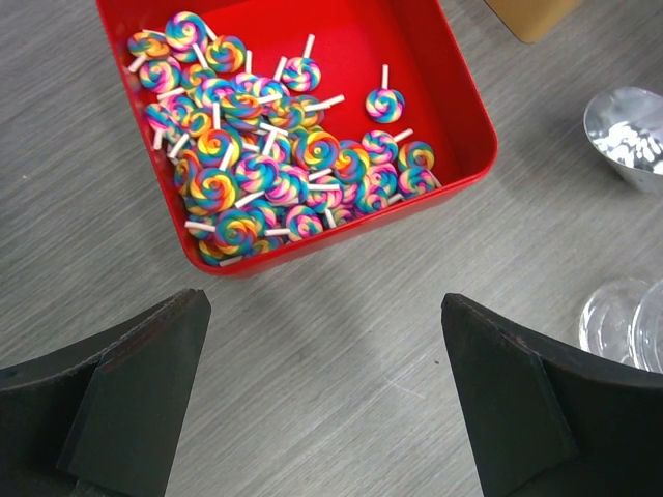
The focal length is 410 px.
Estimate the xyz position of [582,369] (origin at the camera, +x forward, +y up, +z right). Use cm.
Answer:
(7.8, -2.3, 4.9)

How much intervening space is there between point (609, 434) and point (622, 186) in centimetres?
29.4

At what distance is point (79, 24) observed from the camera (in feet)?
0.905

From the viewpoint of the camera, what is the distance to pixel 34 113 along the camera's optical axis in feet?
0.876

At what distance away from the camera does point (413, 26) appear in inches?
10.59

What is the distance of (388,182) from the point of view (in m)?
0.269

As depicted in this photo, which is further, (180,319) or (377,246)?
(377,246)

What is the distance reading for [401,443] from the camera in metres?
0.262

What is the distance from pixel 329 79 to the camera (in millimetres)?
282

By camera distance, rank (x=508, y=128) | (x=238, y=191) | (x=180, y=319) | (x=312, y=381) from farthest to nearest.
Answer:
(x=508, y=128) → (x=312, y=381) → (x=238, y=191) → (x=180, y=319)

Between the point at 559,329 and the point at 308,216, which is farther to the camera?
the point at 559,329

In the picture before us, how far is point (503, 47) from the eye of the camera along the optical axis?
0.977 feet

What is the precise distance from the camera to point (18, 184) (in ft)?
0.857

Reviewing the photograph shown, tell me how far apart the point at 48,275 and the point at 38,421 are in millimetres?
236

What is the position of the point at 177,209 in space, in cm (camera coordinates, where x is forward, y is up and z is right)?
(22.3, 2.3, -8.5)

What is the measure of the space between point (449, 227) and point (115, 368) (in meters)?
0.235

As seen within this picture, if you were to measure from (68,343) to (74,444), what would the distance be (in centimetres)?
21.8
